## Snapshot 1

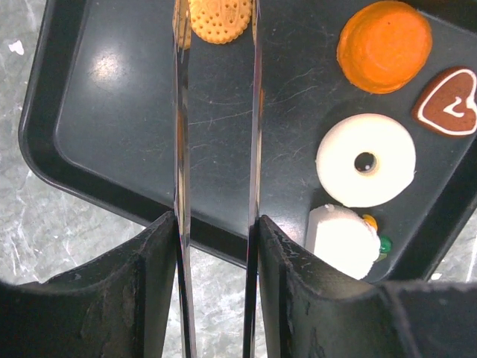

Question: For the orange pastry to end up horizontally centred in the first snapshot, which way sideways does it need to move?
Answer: left

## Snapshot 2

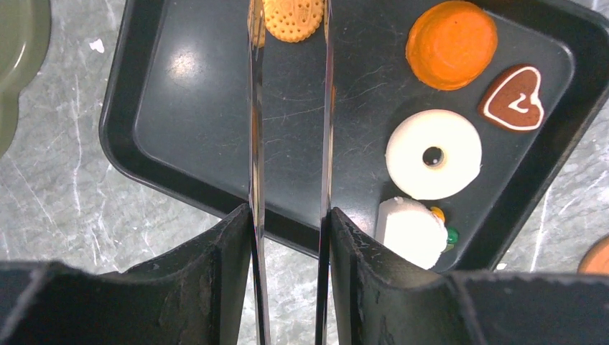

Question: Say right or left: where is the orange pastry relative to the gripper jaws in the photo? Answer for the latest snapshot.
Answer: right

